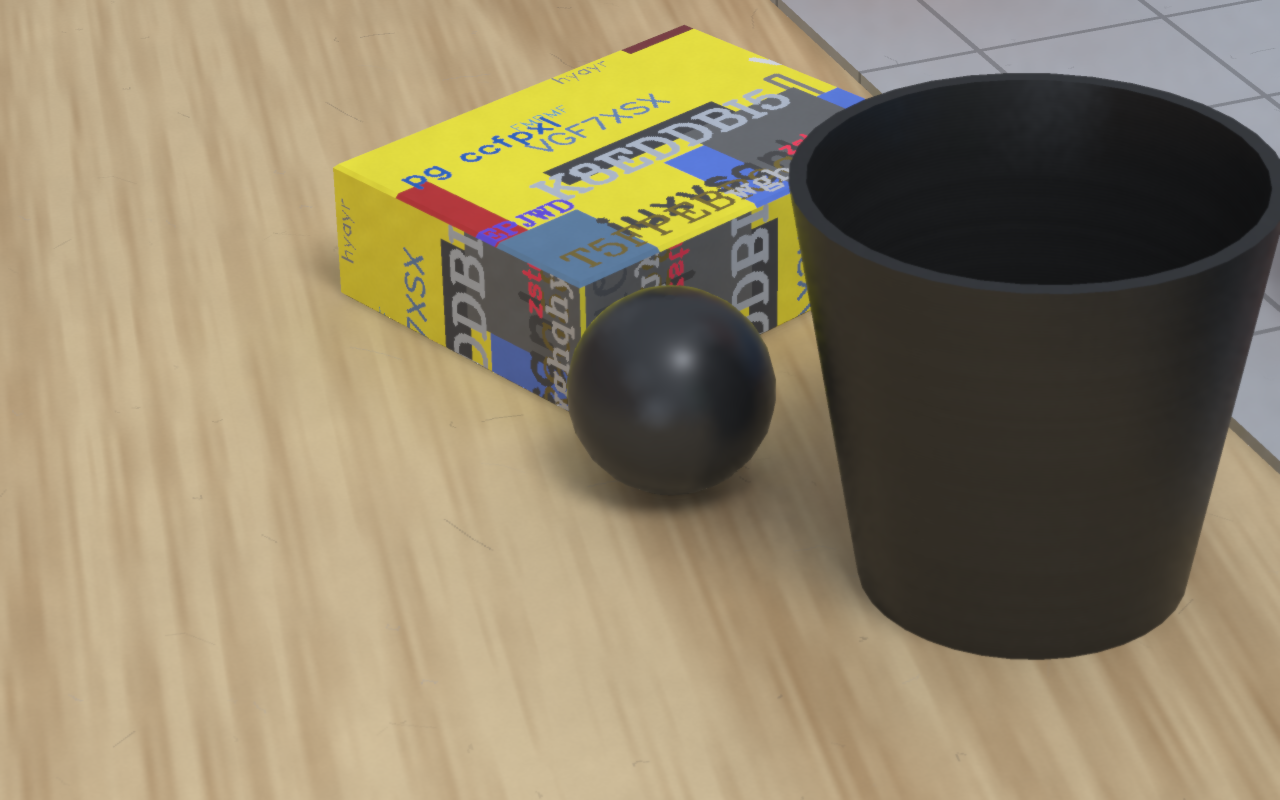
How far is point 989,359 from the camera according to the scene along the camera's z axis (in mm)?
583

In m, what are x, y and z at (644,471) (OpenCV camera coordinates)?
(0.001, 0.013, 0.656)

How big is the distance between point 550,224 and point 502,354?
0.027m

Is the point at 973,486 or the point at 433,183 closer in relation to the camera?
the point at 973,486

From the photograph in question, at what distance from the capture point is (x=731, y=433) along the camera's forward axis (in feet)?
2.143

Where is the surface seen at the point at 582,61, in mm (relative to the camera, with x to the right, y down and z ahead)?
(-13, -79, 841)

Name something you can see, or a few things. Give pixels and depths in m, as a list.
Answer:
- cup (1031, 398): 0.586 m

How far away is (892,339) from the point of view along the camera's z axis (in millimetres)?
591

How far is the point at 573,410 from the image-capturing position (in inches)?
26.04

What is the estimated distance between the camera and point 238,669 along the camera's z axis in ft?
2.048

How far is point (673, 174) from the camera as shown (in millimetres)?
721

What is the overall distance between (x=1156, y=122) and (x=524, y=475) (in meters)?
0.136

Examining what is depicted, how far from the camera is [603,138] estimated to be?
2.415ft

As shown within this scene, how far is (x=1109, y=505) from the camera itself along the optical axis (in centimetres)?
60.3

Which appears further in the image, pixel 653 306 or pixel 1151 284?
pixel 653 306

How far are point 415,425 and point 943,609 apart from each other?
12.5 centimetres

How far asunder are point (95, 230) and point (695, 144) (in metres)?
0.134
